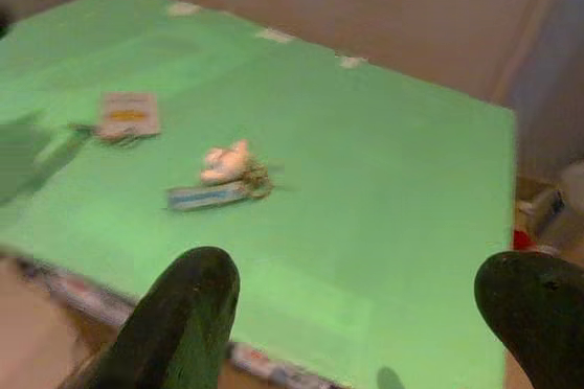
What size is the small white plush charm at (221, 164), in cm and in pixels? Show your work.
Physical size ≈ 4.0 cm
Edge pixels: (206, 168), (249, 157)
Size in pixels = √((249 − 206)² + (168 − 157)²) = 44 px
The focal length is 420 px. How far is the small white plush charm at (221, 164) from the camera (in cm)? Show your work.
Depth = focal length × physical size ÷ size in pixels = 420 × 4.0 ÷ 44 = 38.2 cm
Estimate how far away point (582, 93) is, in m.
0.97
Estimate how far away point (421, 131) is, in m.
0.51
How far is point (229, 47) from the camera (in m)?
0.56
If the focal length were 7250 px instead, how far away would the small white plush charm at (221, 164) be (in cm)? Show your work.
Depth = focal length × physical size ÷ size in pixels = 7250 × 4.0 ÷ 44 = 659.1 cm
